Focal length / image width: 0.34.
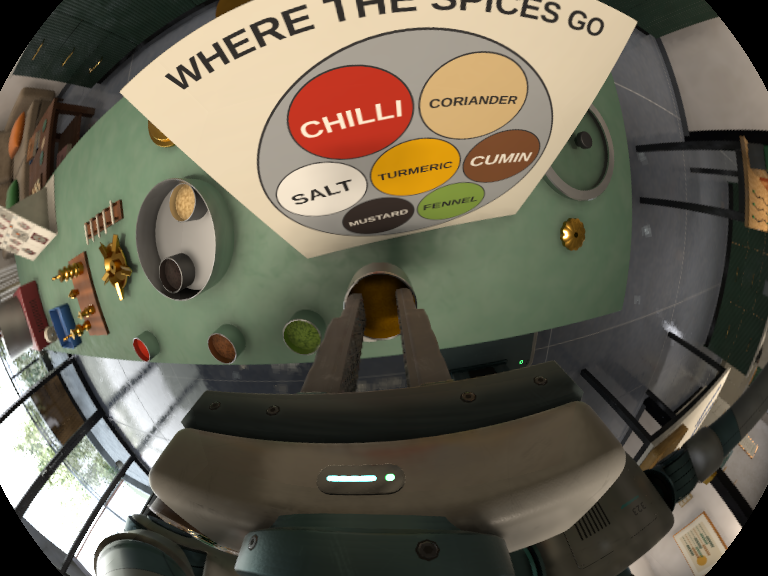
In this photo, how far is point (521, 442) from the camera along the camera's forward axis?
0.047 meters

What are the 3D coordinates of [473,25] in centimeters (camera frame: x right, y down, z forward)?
(4.5, -13.2, 7.7)

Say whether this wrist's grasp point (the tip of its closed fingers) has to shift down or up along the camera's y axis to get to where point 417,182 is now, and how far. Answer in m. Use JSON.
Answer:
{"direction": "up", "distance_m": 0.110}

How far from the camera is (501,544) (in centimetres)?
3.0

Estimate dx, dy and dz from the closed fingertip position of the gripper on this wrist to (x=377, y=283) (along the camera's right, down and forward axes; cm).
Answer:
(-0.3, -1.7, 0.1)

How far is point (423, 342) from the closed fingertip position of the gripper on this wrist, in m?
0.091

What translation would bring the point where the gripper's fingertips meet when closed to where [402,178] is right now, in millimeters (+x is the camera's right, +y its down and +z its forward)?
(19, -109, 5)

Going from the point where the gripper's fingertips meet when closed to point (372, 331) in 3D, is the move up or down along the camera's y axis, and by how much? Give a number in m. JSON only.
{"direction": "down", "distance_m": 0.024}

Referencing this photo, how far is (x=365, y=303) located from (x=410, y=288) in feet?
0.135

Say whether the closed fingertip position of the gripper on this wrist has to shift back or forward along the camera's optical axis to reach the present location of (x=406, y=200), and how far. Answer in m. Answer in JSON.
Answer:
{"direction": "forward", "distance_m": 0.044}

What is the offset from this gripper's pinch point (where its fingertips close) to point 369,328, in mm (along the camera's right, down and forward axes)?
(-10, 21, 15)

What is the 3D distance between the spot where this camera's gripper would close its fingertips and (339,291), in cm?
17.0

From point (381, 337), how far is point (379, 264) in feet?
0.200

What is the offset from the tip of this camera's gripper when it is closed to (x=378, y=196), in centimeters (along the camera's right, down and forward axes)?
(-0.2, -10.0, 2.7)

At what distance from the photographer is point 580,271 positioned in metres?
0.361

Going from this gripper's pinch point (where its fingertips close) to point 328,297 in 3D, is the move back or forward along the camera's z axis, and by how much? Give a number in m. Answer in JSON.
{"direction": "forward", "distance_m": 0.161}

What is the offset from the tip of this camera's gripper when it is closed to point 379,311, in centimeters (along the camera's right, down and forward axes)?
(-0.1, 0.6, 0.8)

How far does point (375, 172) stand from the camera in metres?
0.198

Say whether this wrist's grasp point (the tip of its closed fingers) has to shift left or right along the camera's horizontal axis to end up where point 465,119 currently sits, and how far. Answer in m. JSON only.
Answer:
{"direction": "right", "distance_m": 0.060}

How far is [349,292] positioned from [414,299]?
0.054m
